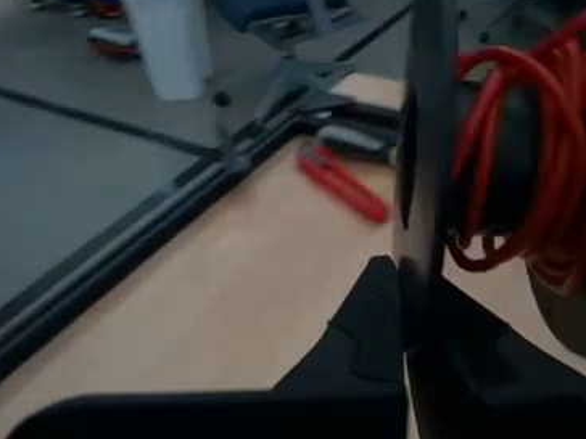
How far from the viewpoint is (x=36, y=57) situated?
10.448ft

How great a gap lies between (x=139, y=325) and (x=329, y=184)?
0.222 metres

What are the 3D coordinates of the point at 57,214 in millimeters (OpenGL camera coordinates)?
(-814, 20, -1934)

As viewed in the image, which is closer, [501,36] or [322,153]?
[322,153]

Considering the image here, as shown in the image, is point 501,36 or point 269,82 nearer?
point 269,82

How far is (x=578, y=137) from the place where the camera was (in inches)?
3.65

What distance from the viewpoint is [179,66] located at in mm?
2478

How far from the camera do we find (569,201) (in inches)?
3.84

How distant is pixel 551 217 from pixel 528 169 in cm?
1.1

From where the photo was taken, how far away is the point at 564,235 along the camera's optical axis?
101 millimetres

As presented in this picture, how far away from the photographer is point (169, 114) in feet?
8.045

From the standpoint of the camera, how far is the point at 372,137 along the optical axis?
57.6 centimetres

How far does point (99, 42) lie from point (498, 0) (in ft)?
7.873

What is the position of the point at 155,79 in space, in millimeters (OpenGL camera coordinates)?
(-645, 668, -2550)

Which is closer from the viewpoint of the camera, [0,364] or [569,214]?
[569,214]

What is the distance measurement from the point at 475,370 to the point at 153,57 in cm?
260.5

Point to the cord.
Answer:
[551, 168]

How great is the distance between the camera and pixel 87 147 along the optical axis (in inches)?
90.34
